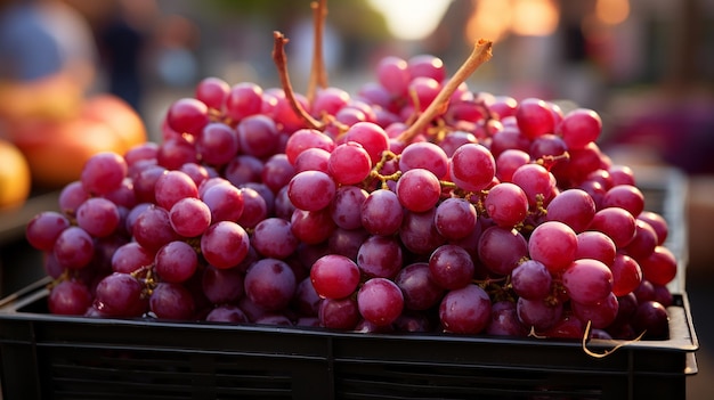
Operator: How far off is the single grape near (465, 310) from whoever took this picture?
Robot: 48.0 centimetres.
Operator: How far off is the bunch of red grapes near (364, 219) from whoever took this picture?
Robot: 49.2 centimetres.
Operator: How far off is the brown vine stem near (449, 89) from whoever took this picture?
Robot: 54.8 centimetres.
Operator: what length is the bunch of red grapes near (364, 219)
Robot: 27.8 centimetres.
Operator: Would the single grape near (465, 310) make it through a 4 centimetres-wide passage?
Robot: Yes.
